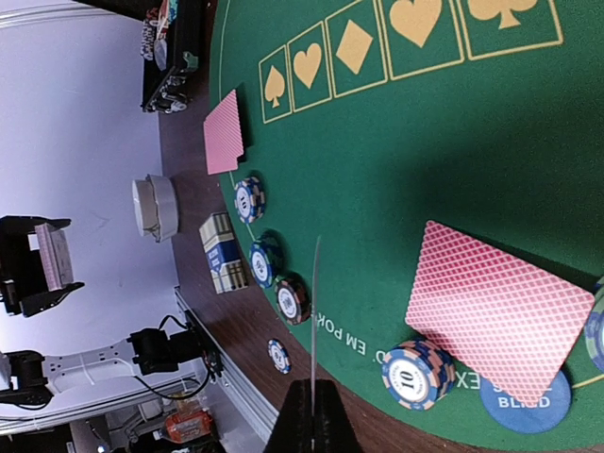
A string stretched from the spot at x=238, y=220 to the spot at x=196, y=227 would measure 0.185 m.
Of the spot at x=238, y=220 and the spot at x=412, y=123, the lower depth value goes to the spot at x=412, y=123.
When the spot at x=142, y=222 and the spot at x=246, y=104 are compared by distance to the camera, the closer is the spot at x=246, y=104.
